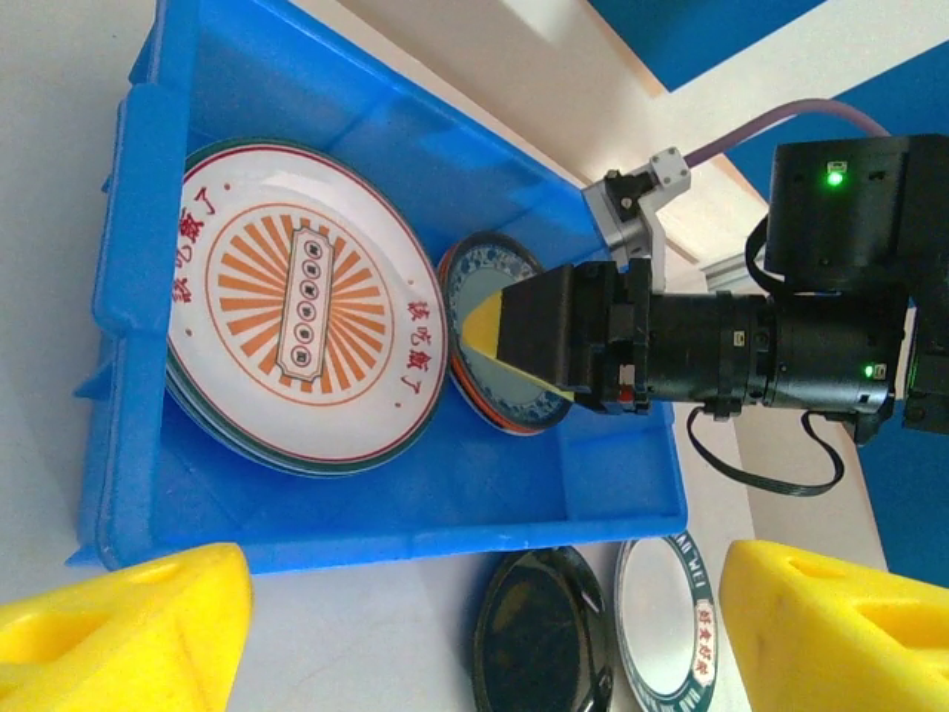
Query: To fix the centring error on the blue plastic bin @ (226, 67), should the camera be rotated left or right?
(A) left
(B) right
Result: A
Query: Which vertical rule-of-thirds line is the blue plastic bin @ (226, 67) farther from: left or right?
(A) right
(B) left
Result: A
